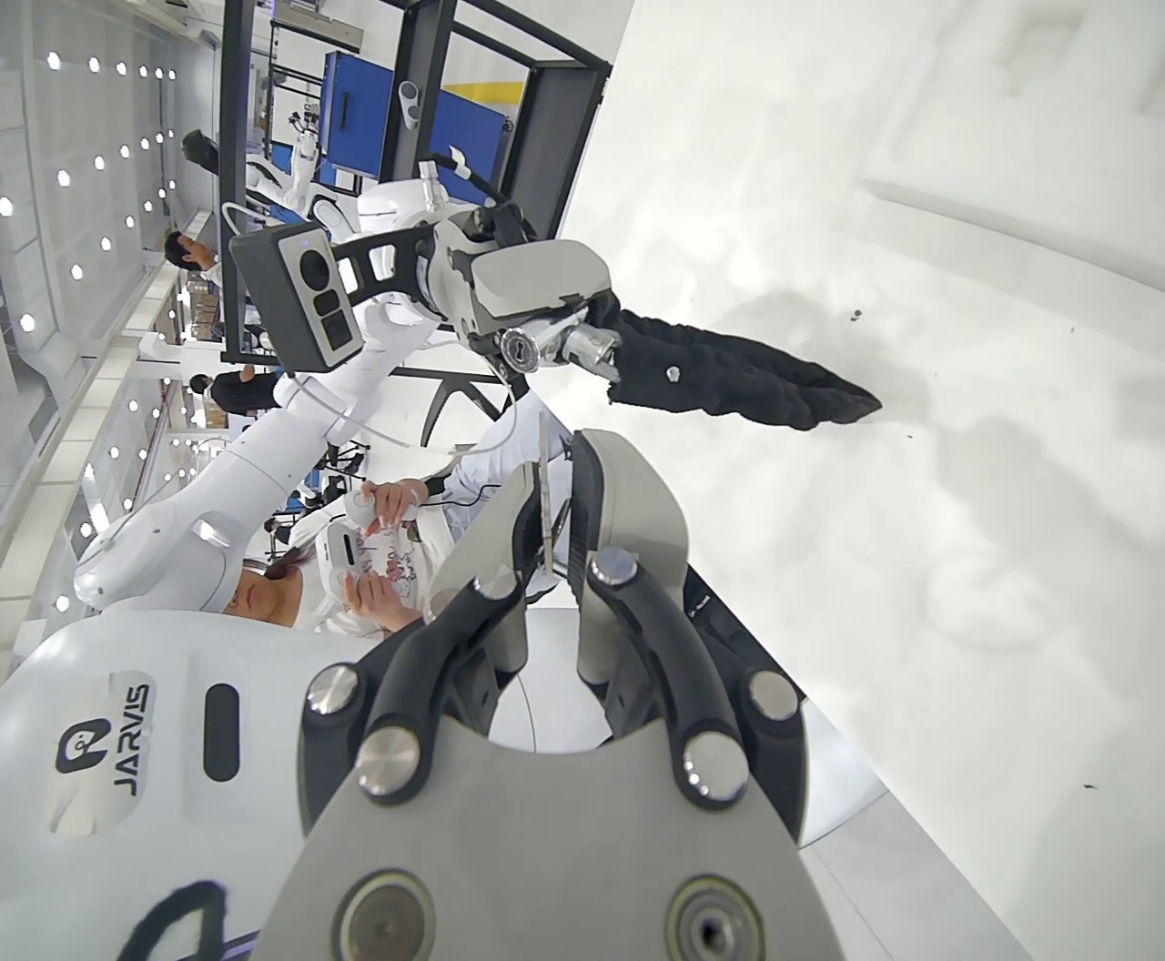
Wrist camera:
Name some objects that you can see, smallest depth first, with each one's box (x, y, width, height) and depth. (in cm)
- black metal frame: [219, 0, 393, 364]; 98.1 cm
- black metal frame: [420, 374, 82, 73]; 104.5 cm
- blue box: [320, 51, 186, 153]; 142.2 cm

